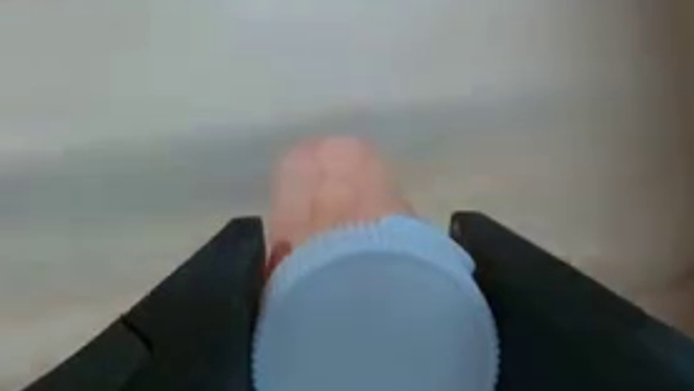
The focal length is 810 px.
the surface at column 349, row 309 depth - 8 cm
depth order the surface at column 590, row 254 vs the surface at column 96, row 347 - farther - the surface at column 590, row 254
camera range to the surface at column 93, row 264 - 21 cm
